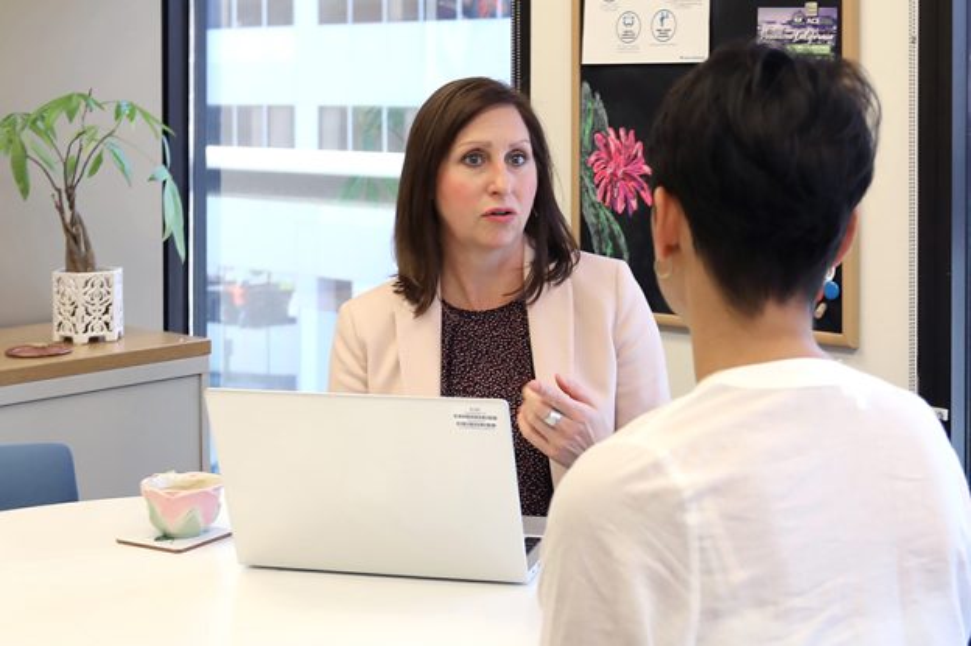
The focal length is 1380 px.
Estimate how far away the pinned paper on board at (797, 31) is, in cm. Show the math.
Endpoints: (756, 28), (839, 28)
Actual size ~ 17.0 cm
Apparent size = 839 - 756 = 83 px
Depth = focal length * actual size / apparent size = 1380 * 17.0 / 83 = 282.7 cm
